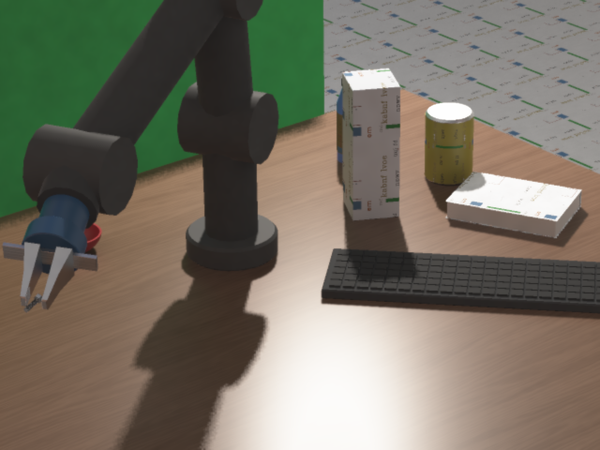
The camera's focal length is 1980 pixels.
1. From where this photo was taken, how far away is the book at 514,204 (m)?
2.90 m.
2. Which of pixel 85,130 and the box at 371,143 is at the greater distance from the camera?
The box at 371,143.
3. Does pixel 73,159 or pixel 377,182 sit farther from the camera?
Pixel 377,182.
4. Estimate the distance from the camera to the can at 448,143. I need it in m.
3.00 m.
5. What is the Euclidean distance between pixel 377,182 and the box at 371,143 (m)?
0.06 m.
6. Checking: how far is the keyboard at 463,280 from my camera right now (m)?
2.71 m.
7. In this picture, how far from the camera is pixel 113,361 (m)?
2.56 m.
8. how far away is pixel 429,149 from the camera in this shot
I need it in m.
3.02 m.
